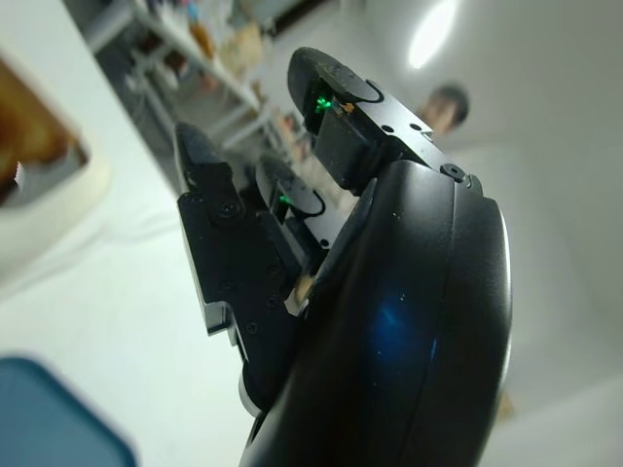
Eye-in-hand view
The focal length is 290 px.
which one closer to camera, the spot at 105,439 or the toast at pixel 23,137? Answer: toast at pixel 23,137
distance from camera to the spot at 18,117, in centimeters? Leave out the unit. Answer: 16.5
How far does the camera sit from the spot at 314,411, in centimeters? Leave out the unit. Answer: 5.3
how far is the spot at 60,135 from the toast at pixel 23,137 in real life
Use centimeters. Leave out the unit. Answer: 2.0
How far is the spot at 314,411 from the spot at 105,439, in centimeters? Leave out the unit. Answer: 31.9
